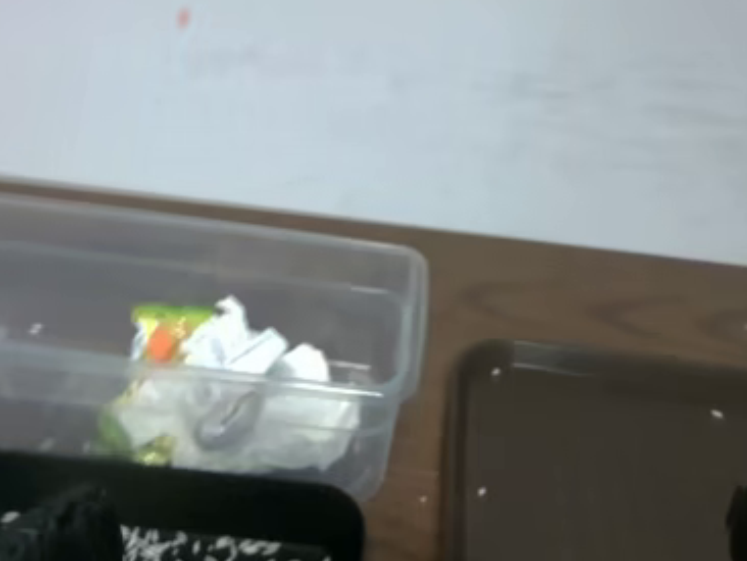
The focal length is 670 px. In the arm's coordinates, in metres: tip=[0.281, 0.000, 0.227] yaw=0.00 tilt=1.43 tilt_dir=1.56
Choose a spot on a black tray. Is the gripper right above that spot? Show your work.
Black tray: at (609, 443)
Spot straight below the gripper: below the picture
Gap right in the picture ~ 0.154 m
Gap up in the picture ~ 0.237 m
Picture right, in the arm's axes = (cos(yaw), sin(yaw)) = (cos(0.00), sin(0.00)) = (1.000, 0.000)
Picture up, in the arm's axes = (-sin(yaw), cos(yaw)) = (0.000, 1.000)
Move = gap right * picture right + gap up * picture up = 0.154 * (1.000, 0.000) + 0.237 * (0.000, 1.000) = (0.154, 0.237) m
Target = tip + move = (0.281, 0.000) + (0.154, 0.237) = (0.435, 0.237) m
Length of the move = sqrt(0.154**2 + 0.237**2) = 0.283 m
Lined up (within 0.02 m)? 0.283 >= 0.02, so no
